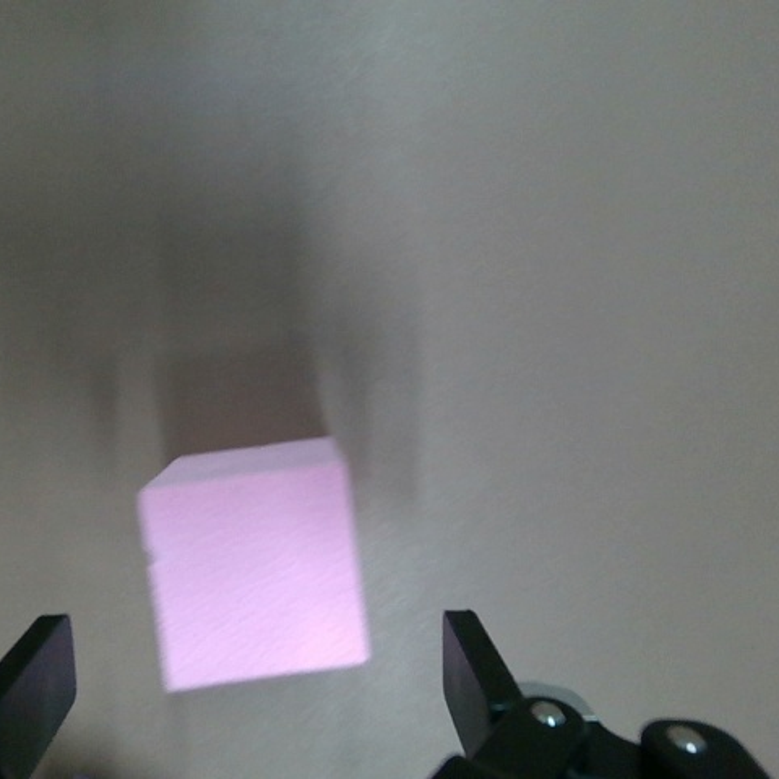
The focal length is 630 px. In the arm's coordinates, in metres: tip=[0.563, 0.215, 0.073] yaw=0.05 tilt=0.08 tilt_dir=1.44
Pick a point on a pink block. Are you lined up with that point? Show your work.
Pink block: at (253, 565)
Where the gripper would land: (261, 602)
Gap right in the picture ~ -0.002 m
Gap up in the picture ~ 0.010 m
Picture right, in the arm's axes = (cos(yaw), sin(yaw)) = (cos(0.05), sin(0.05)) = (0.999, 0.050)
Picture up, in the arm's axes = (-sin(yaw), cos(yaw)) = (-0.050, 0.999)
Move = gap right * picture right + gap up * picture up = -0.002 * (0.999, 0.050) + 0.010 * (-0.050, 0.999) = (-0.002, 0.010) m
Goal = tip + move = (0.563, 0.215) + (-0.002, 0.010) = (0.561, 0.225) m
Length of the move = sqrt((-0.002)**2 + 0.010**2) = 0.010 m
Lined up (within 0.02 m)? 0.010 < 0.02, so yes
